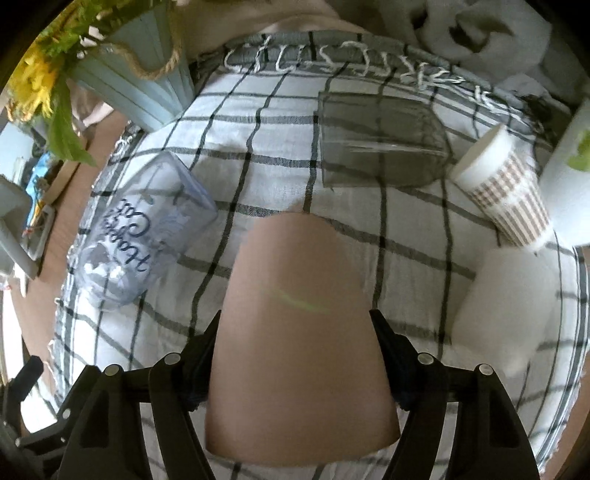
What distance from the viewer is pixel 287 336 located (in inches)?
2.71

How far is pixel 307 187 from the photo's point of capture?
0.172m

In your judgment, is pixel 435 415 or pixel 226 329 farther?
pixel 226 329

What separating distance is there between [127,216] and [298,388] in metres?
0.130

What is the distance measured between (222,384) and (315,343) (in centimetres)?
3.5

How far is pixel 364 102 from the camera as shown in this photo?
12.9cm

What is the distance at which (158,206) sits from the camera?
4.43 inches

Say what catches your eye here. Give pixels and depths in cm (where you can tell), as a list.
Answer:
- smoky glass [380, 144]
- pink cup [299, 332]: 6.9 cm
- white cup [505, 310]
- checked paper cup [505, 192]

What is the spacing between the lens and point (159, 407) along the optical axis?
4.6 cm

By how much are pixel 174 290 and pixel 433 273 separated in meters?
0.196

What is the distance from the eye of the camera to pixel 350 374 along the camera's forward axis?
0.065 meters

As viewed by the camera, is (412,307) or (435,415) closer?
(435,415)

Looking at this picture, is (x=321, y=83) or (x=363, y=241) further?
(x=321, y=83)

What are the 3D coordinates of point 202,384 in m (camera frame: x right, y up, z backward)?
(-0.034, -0.047, -0.067)

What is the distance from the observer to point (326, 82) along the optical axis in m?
0.212

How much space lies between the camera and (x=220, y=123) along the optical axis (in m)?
0.208

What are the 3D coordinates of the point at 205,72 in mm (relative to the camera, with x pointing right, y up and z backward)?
(-137, 268, -235)

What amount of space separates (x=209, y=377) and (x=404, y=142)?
0.537 ft
